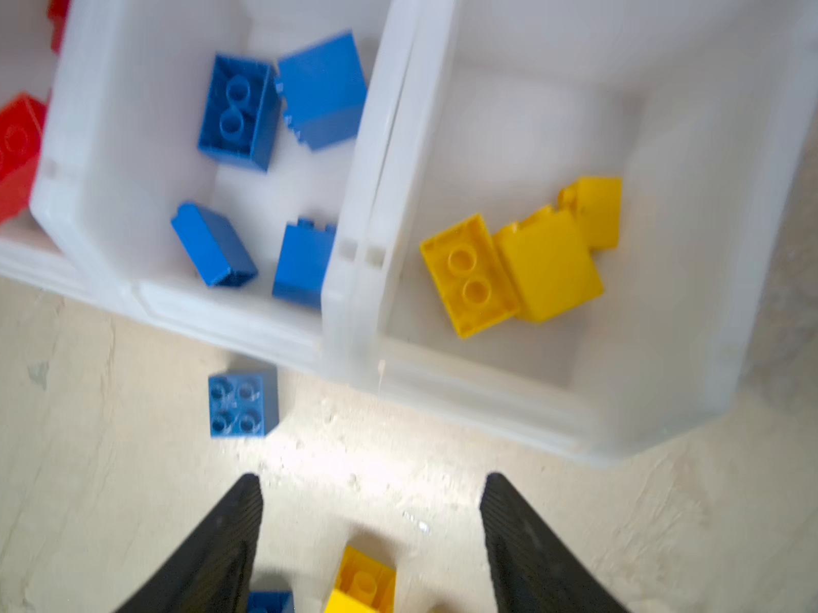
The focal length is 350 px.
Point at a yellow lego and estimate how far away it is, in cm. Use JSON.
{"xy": [478, 295], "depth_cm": 16.6}
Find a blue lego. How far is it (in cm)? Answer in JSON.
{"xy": [321, 86], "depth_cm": 16.7}
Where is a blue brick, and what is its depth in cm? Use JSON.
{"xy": [240, 124], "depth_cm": 18.9}
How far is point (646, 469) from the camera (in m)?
0.18
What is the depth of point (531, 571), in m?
0.07
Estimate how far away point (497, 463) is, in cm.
18.8
